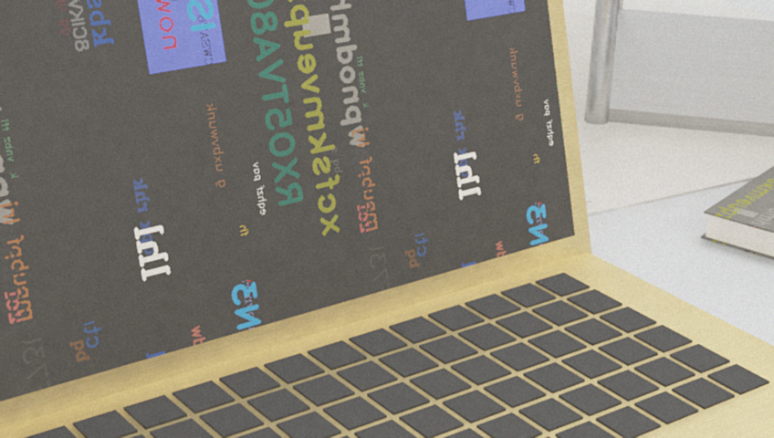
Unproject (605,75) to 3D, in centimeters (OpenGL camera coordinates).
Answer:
(12.2, 8.0, -82.8)

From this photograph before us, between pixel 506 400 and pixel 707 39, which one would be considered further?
pixel 707 39

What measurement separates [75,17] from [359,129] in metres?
0.12

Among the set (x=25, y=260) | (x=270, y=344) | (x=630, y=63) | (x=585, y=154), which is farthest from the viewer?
(x=630, y=63)

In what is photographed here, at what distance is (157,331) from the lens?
53.0 cm

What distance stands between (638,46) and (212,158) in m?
0.48

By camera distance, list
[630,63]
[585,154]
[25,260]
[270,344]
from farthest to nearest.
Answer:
[630,63]
[585,154]
[270,344]
[25,260]

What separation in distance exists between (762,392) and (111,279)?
0.24 metres

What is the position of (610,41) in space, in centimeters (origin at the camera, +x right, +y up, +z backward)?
(12.3, 9.8, -82.0)

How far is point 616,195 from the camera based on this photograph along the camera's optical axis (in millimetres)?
741

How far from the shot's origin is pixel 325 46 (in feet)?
1.85

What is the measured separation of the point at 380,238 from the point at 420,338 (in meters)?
0.04

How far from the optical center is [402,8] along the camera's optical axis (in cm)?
58.4

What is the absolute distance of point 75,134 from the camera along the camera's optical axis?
19.97 inches

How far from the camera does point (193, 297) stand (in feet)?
1.76

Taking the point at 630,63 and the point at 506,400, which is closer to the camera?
the point at 506,400

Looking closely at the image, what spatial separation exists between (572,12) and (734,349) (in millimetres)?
531

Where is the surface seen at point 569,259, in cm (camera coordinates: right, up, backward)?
(7.9, -1.8, -64.2)

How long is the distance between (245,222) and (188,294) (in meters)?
0.03

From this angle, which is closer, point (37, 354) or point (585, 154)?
point (37, 354)

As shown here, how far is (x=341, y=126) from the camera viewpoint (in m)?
0.57

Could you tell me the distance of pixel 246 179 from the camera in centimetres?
54.7

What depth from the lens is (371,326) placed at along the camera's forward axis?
0.58 metres
